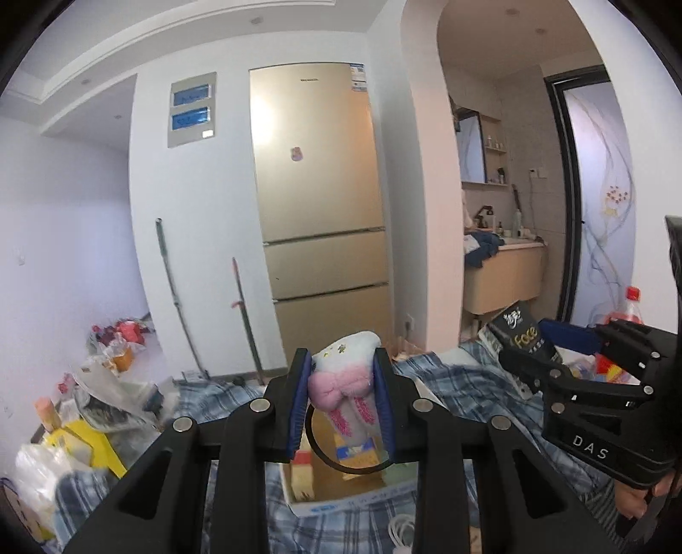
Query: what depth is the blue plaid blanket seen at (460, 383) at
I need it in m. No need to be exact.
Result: 0.42
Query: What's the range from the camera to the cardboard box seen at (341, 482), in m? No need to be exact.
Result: 0.27
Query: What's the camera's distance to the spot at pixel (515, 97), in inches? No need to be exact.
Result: 54
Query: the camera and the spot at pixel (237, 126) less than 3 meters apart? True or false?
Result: True
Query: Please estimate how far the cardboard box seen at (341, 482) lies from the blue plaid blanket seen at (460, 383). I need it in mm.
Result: 272
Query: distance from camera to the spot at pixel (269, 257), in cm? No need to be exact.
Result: 103
